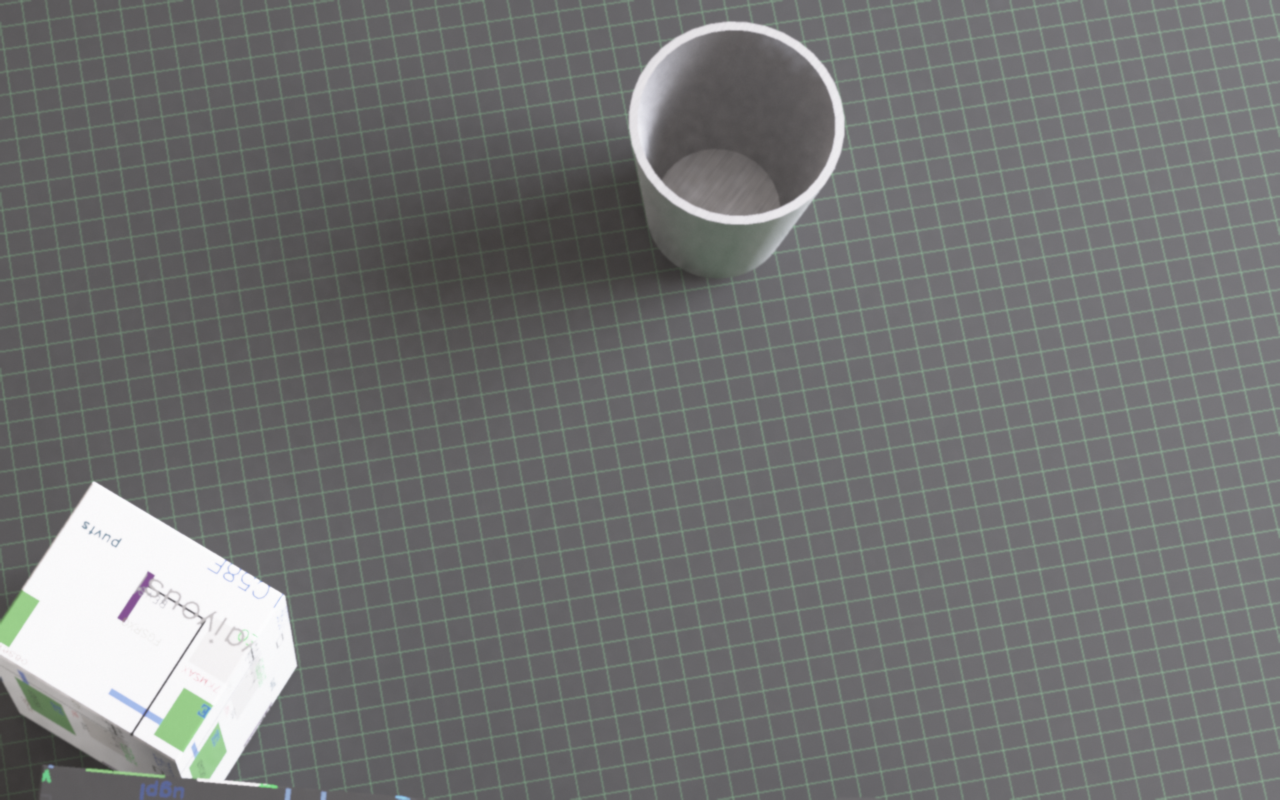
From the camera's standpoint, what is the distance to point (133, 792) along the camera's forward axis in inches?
45.77

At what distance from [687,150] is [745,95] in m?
0.046

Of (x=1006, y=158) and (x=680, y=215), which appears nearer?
(x=680, y=215)

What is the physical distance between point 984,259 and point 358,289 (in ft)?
0.787

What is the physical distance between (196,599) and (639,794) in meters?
0.198

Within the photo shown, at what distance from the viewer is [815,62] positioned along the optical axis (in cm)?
131.4

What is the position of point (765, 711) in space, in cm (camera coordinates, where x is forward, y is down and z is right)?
(134.6, 11.5, 4.6)

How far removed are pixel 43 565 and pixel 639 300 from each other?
0.272 m

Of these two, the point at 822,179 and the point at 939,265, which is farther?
the point at 939,265

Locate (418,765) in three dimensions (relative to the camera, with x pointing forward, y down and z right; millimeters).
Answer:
(1333, 134, -81)

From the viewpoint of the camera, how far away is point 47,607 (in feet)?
4.021

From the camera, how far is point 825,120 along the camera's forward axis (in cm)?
132.2

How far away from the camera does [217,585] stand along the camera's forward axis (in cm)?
123.1

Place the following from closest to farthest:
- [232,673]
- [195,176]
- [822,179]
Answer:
[232,673] → [822,179] → [195,176]

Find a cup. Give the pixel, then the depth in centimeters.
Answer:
[732,144], 139.7 centimeters

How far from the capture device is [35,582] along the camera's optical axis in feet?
4.028

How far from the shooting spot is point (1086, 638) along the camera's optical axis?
1.360 m

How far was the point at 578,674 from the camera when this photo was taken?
1.346 m
